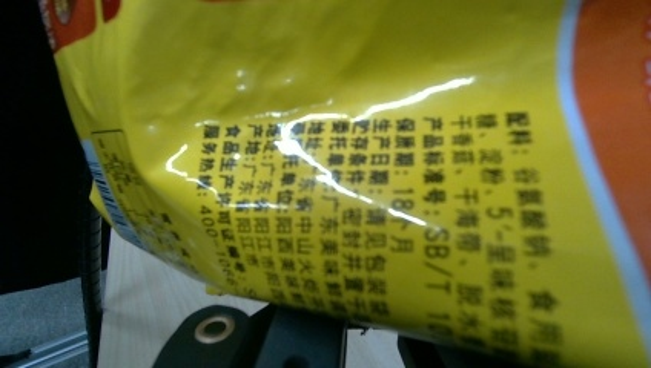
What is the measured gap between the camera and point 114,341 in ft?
0.699

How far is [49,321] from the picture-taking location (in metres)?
1.085

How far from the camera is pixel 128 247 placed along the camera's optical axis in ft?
0.992

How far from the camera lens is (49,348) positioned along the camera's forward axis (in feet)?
3.268

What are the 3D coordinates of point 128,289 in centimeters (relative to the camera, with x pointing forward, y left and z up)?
(25.4, 15.1, -8.1)

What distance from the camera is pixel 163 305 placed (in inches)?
9.30

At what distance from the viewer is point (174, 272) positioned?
0.267m

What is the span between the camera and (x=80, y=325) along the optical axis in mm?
1057

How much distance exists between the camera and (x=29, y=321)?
1097 mm

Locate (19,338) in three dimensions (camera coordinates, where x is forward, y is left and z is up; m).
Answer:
(1.039, 0.955, -0.484)

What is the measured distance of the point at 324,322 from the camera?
0.209 ft
